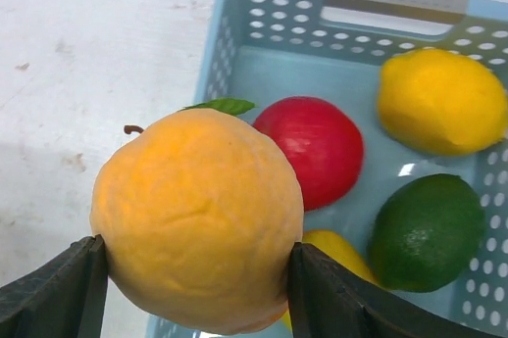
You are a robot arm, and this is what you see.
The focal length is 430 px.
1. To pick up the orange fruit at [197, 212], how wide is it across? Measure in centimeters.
7.0
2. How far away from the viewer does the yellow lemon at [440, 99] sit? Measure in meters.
0.258
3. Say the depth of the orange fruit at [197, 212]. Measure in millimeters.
125
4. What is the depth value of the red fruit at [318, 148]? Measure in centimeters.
26.2
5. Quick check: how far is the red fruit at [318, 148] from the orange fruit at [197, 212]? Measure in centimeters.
15.9
